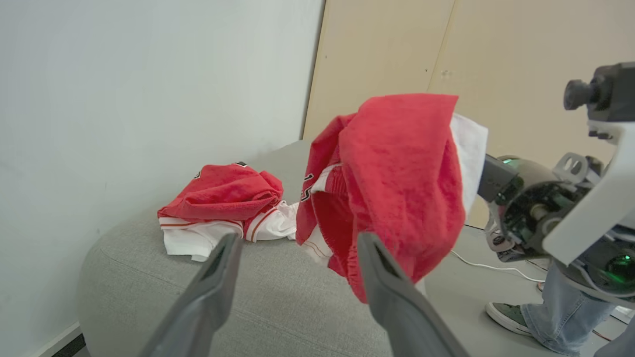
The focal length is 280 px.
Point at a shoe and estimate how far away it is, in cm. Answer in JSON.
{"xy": [505, 314], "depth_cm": 85.6}
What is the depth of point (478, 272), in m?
1.13
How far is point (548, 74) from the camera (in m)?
1.15
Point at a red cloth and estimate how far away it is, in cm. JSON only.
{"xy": [383, 164], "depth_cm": 16.4}
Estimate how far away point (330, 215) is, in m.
0.19
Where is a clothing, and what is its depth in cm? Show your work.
Position in the image: (228, 203)
Edge pixels: (160, 224), (282, 194)
Span in the image = √((282 - 160)² + (224 - 194)²) = 126 px
Physical span ≈ 19.3 cm
Distance = focal length · physical span / span in the image = 280 · 19.3 / 126 = 42.9 cm
